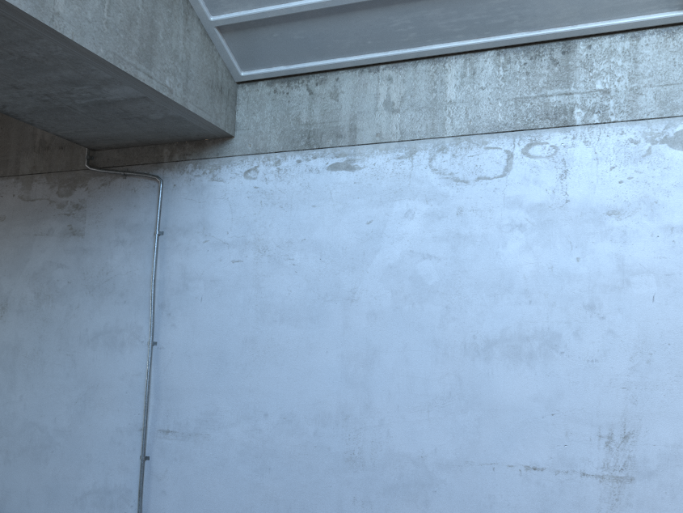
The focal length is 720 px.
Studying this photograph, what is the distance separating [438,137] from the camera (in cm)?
398

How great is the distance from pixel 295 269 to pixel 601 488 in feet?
6.45

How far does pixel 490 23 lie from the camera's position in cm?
382

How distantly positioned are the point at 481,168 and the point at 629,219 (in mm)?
785

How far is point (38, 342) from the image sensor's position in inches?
189

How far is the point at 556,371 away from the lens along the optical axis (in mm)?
3578

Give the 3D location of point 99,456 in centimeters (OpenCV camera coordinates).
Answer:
(-153, 127, 448)

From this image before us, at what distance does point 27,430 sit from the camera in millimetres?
4717

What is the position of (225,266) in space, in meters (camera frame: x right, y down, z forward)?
(-0.70, 0.06, 4.34)

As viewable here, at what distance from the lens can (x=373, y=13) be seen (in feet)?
12.8

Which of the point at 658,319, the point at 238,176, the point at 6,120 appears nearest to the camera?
the point at 658,319

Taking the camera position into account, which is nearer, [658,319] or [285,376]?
[658,319]

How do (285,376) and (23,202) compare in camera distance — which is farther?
(23,202)

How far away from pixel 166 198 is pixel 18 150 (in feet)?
4.51

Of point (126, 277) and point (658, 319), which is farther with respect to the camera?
point (126, 277)

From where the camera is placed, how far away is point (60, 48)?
3.22 m

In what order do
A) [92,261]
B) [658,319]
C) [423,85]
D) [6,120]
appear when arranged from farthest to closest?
[6,120] > [92,261] > [423,85] > [658,319]

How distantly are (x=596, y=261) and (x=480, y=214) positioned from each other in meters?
0.63

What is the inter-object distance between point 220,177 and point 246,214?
312mm

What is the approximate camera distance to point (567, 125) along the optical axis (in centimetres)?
374

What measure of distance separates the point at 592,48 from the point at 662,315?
4.62ft

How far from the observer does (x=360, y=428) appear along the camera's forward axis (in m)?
3.90

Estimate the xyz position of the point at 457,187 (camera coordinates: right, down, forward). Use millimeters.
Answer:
(628, -373, 3895)
